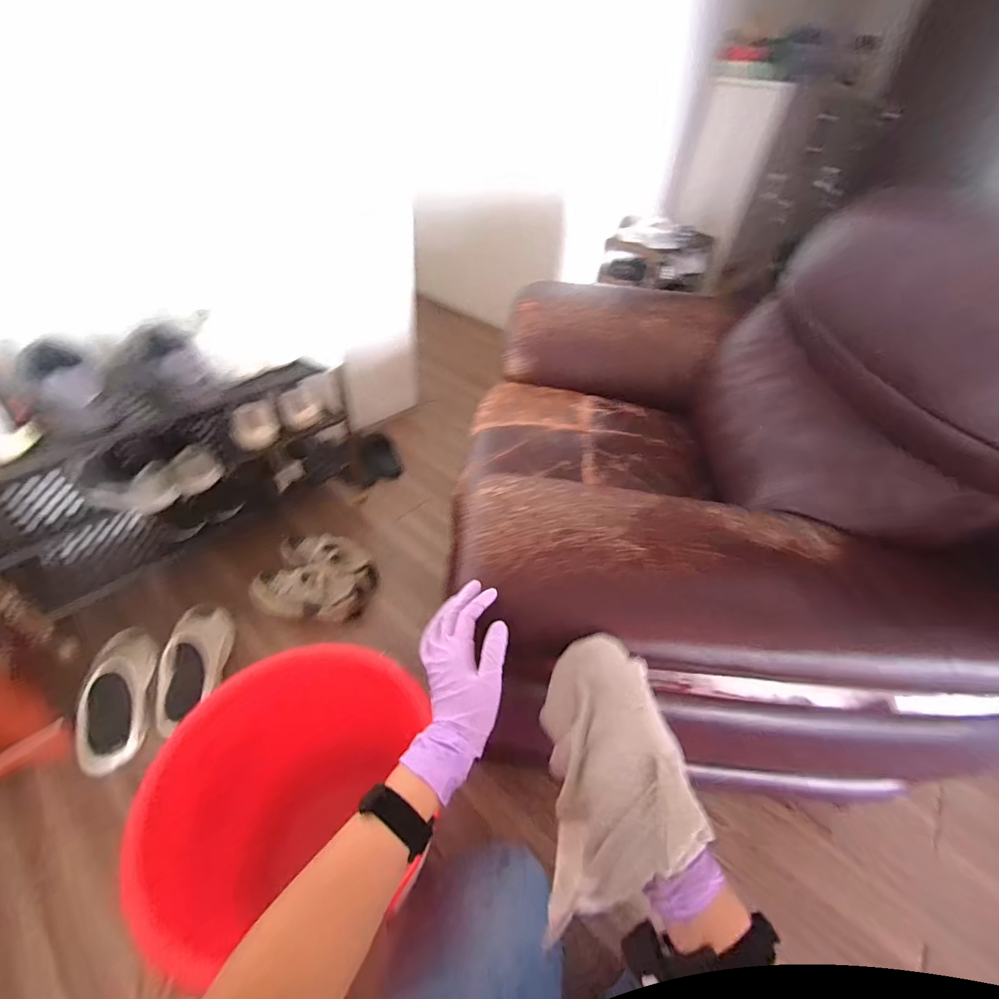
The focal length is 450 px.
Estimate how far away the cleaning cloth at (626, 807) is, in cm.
42.6
